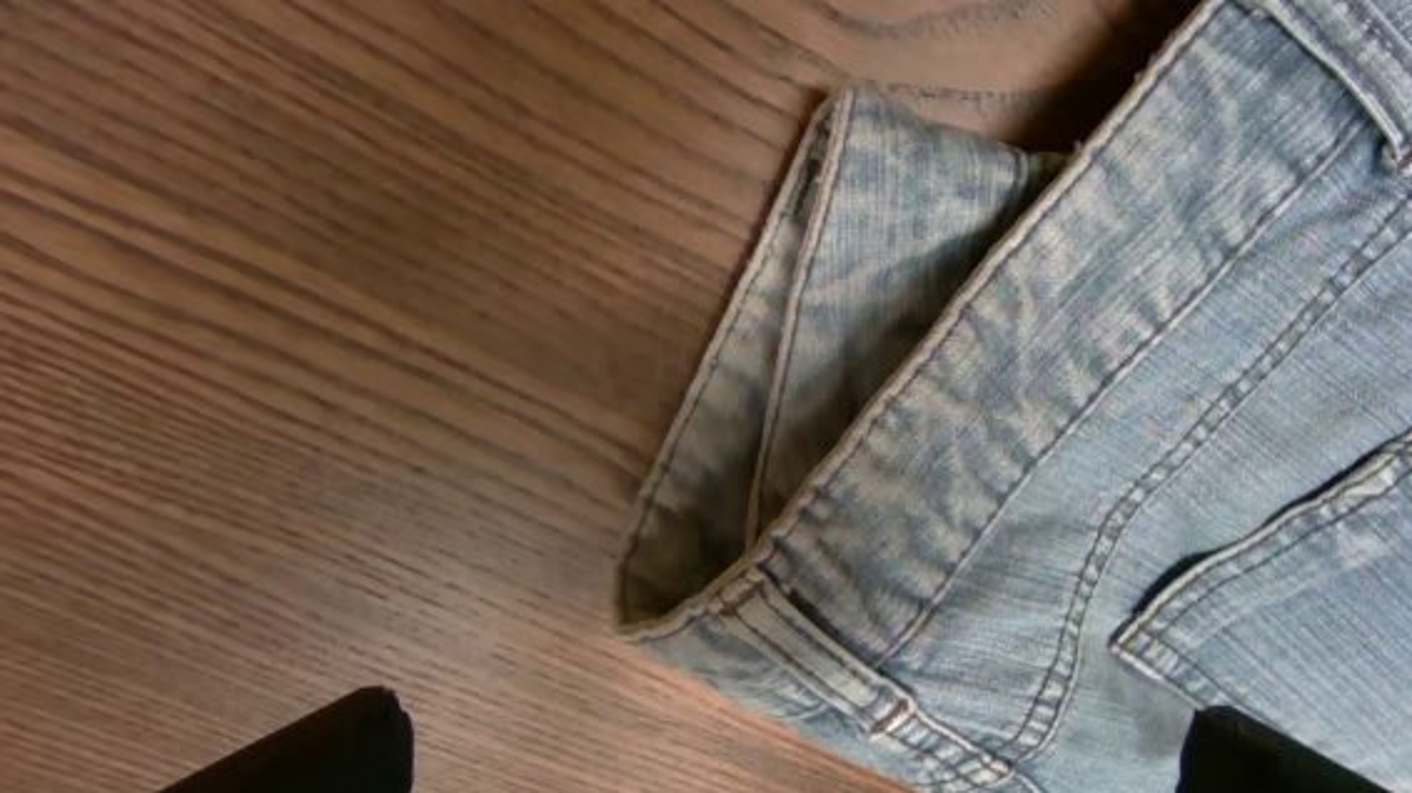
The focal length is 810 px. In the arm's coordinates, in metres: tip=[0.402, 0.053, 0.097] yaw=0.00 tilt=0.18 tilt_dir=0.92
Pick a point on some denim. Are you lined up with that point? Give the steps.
Denim: at (1128, 457)
Going straight down, the gripper lands at: (749, 458)
Offset right in the image ~ 0.093 m
Offset up in the image ~ -0.001 m
Image right, in the arm's axes = (cos(yaw), sin(yaw)) = (cos(0.00), sin(0.00)) = (1.000, 0.000)
Image up, in the arm's axes = (-sin(yaw), cos(yaw)) = (0.000, 1.000)
Move = offset right * image right + offset up * image up = 0.093 * (1.000, 0.000) + (-0.001) * (0.000, 1.000) = (0.093, -0.001) m
Goal = tip + move = (0.402, 0.053) + (0.093, -0.001) = (0.495, 0.052) m
Distance to move = sqrt(0.093**2 + (-0.001)**2) = 0.093 m
Lined up (within 0.02 m)? 0.093 >= 0.02, so no
